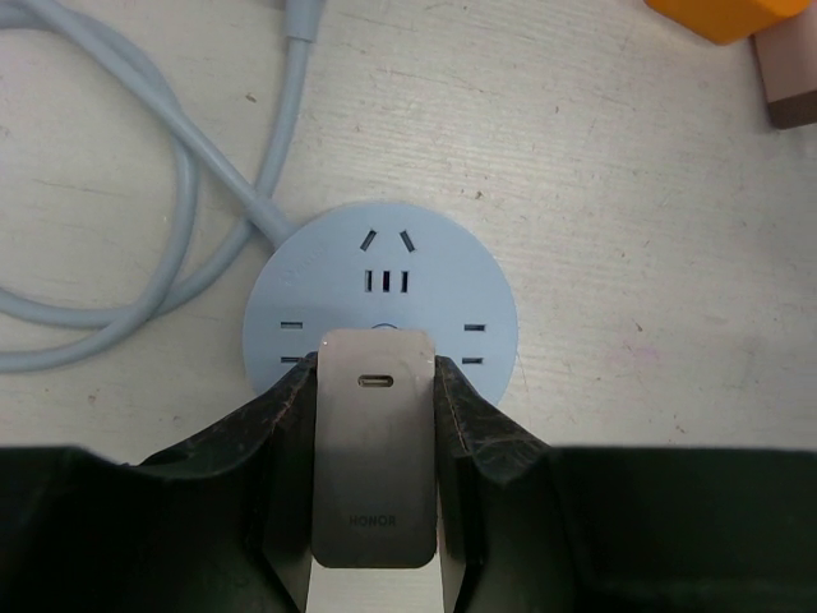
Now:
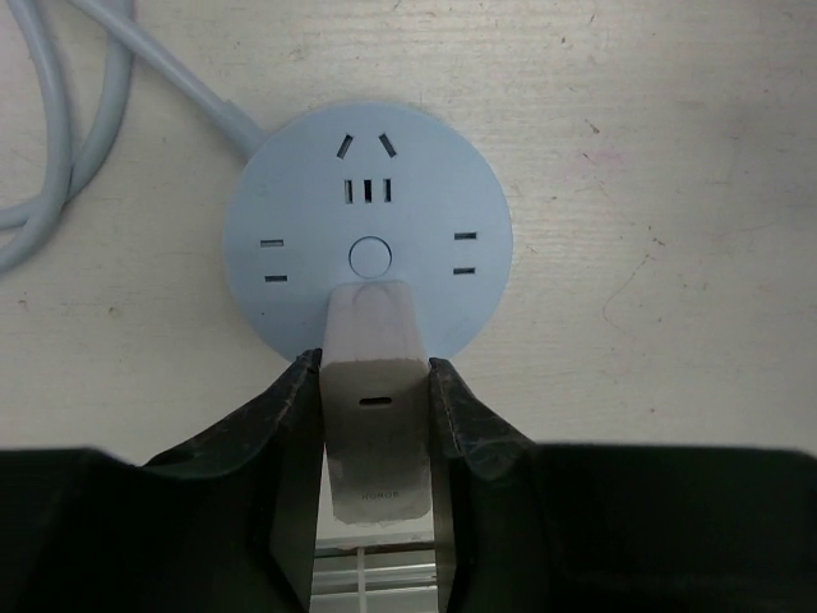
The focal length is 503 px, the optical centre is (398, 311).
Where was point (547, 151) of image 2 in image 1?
[597, 340]
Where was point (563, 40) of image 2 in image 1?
[623, 255]
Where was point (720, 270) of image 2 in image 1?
hidden
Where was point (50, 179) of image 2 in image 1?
[152, 296]
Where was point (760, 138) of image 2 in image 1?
[768, 355]
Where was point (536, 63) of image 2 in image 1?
[599, 268]
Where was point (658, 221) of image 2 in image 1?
[681, 412]
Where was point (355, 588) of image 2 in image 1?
out of view
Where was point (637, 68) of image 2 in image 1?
[677, 285]
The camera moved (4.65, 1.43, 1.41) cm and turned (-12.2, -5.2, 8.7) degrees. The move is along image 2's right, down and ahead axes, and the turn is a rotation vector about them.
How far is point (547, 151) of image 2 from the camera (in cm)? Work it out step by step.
Same point in image 1: (597, 340)
Lens distortion: small
Corrected for the turn = (597, 340) rotated by (12.2, 5.2, -8.7) degrees = (650, 195)
Disparity in x = 650 − 547 = 103 px
Pixels from centre = 650 − 398 = 252 px
Depth = (focal length × move right − pixels from centre × move ahead) / disparity = (503 × 4.65 − 252 × 1.41) / 103 = (2338.95 − 355.32) / 103 = 1983.63 / 103 = 19.3 cm
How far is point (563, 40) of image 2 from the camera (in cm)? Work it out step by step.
Same point in image 1: (623, 255)
Lens distortion: small
Corrected for the turn = (623, 255) rotated by (12.2, 5.2, -8.7) degrees = (674, 95)
Disparity in x = 674 − 563 = 111 px
Pixels from centre = 674 − 398 = 276 px
Depth = (focal length × move right − pixels from centre × move ahead) / disparity = (503 × 4.65 − 276 × 1.41) / 111 = (2338.95 − 389.16) / 111 = 1949.79 / 111 = 17.6 cm
